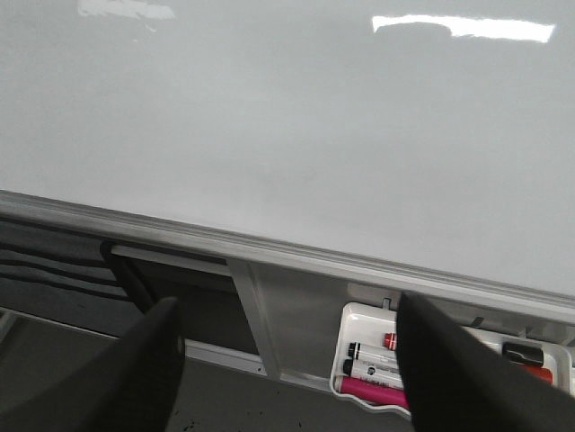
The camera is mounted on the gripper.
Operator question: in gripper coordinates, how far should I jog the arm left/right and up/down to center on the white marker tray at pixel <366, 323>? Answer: right by 3 inches; down by 7 inches
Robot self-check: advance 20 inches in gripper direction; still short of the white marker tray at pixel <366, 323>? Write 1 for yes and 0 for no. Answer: 0
